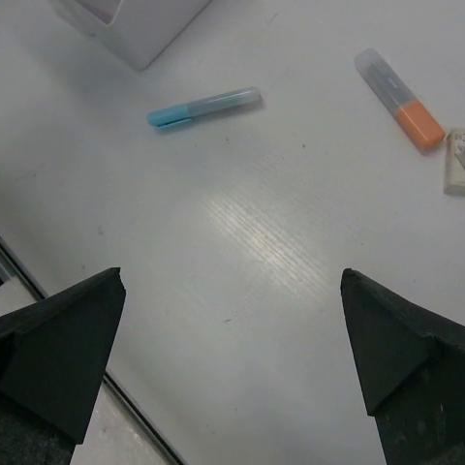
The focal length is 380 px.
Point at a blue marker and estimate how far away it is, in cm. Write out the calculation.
Location: (182, 113)
Edges: (148, 122), (260, 94)
Apparent size = sqrt((260 - 148)^2 + (122 - 94)^2) = 115 px
Real size: about 11.8 cm
Distance = focal length * real size / apparent size = 380 * 11.8 / 115 = 39.0 cm
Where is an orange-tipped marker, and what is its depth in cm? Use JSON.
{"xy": [410, 113], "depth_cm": 33.5}
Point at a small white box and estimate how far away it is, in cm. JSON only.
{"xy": [135, 29], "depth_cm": 38.6}
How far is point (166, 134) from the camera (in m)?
0.40
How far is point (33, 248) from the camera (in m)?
0.40
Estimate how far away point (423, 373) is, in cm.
8.0
